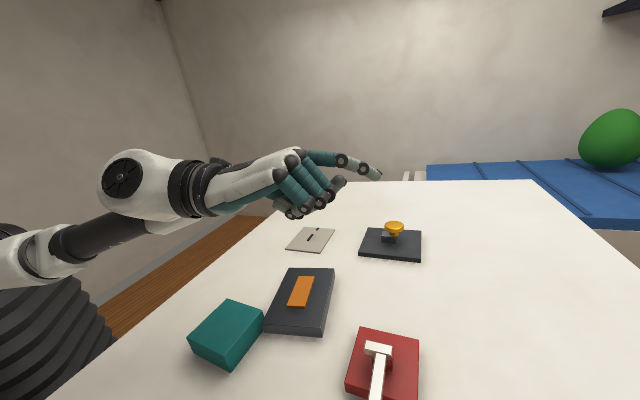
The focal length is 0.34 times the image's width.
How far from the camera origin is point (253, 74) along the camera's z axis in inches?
102.83

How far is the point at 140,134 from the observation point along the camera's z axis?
8.331 ft

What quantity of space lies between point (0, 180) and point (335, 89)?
2.715m

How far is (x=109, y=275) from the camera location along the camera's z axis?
2.308 meters

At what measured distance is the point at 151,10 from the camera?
262.0 centimetres

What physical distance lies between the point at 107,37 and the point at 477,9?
3246 mm

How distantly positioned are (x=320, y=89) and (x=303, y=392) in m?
2.490

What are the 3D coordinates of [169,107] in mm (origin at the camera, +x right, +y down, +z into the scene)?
(-1798, -1105, 2824)

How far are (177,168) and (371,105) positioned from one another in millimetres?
2318

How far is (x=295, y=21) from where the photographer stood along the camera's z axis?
2246 millimetres

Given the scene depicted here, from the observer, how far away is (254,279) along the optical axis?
24.60 inches

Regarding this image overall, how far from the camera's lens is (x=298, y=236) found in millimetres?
791

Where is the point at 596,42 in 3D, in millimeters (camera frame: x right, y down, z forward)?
(1877, -1069, 1605)

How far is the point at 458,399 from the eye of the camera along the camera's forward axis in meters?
0.324

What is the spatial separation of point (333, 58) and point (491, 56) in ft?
4.238

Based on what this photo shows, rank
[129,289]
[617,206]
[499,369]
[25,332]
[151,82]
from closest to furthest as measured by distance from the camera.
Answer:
[499,369] → [25,332] → [617,206] → [129,289] → [151,82]

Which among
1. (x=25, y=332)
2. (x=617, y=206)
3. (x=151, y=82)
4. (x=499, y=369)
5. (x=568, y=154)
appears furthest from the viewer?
(x=151, y=82)

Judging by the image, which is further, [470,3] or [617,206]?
[470,3]

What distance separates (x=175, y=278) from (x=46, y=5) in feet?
8.158

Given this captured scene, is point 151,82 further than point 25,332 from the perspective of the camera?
Yes

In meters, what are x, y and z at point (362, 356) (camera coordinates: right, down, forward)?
(0.067, 0.248, 0.375)

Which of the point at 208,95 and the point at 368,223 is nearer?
the point at 368,223

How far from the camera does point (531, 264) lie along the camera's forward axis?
21.05 inches
